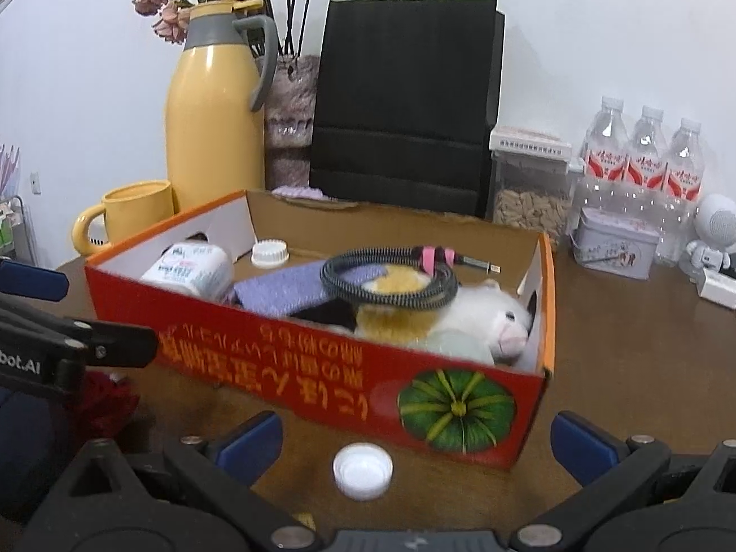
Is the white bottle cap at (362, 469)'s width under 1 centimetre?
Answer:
No
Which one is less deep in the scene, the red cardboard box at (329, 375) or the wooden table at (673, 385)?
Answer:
The red cardboard box
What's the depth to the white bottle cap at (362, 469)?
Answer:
200 millimetres
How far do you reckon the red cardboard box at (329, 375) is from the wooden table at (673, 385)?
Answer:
268 millimetres
